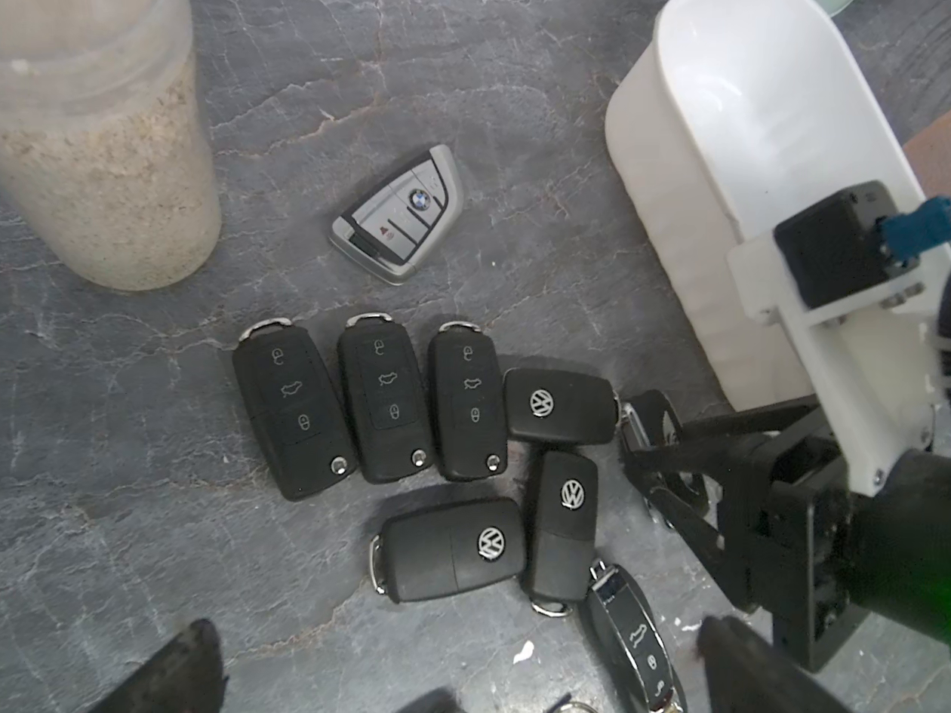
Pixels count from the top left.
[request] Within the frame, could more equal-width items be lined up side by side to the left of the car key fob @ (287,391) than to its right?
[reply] No.
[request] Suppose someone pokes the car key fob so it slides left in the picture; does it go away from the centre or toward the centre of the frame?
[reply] Away from the centre.
